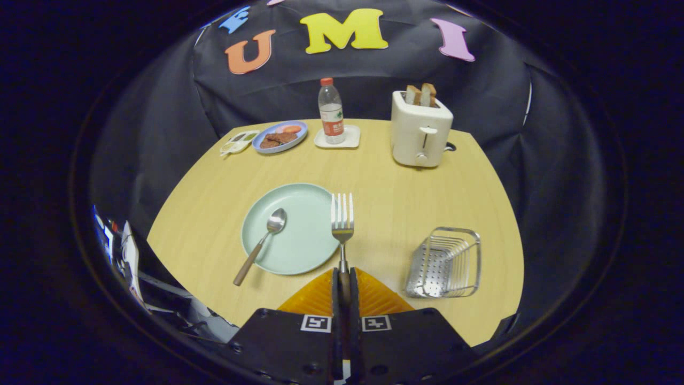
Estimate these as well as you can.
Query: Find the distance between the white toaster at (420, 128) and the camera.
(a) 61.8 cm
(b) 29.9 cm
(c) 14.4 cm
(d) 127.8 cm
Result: (b) 29.9 cm
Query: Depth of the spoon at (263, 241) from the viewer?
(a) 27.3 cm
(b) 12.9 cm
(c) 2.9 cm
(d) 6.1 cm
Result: (a) 27.3 cm
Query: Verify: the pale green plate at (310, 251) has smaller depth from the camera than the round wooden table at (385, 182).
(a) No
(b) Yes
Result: (b) Yes
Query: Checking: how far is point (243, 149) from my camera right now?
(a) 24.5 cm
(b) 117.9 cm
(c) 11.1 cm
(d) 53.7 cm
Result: (d) 53.7 cm
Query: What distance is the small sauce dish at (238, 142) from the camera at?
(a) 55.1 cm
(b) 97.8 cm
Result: (a) 55.1 cm
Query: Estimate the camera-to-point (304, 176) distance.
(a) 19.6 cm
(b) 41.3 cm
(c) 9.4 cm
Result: (b) 41.3 cm
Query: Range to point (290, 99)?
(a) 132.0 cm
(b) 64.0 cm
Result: (b) 64.0 cm
